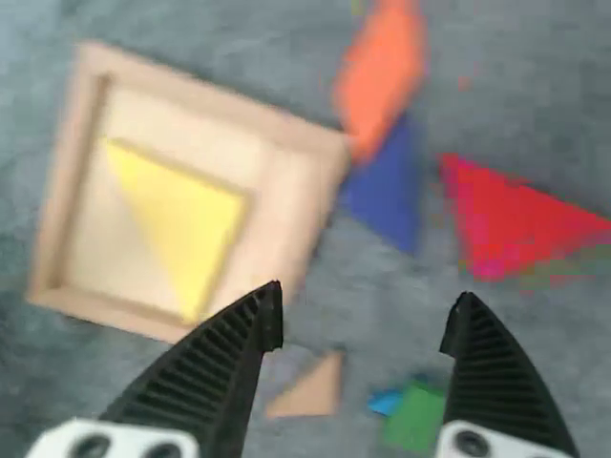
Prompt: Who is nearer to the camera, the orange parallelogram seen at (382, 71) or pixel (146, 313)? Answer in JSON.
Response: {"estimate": "orange parallelogram seen at (382, 71)"}

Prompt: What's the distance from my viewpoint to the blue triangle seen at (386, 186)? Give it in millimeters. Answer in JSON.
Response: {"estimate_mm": 195}

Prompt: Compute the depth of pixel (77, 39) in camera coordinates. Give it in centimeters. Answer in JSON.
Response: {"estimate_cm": 18.5}

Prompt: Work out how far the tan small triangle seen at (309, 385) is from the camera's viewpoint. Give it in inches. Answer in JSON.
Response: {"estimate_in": 8.9}

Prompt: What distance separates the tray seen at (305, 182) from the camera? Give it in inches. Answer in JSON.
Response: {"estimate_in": 7.9}

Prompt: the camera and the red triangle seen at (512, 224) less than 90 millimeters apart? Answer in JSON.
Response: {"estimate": false}

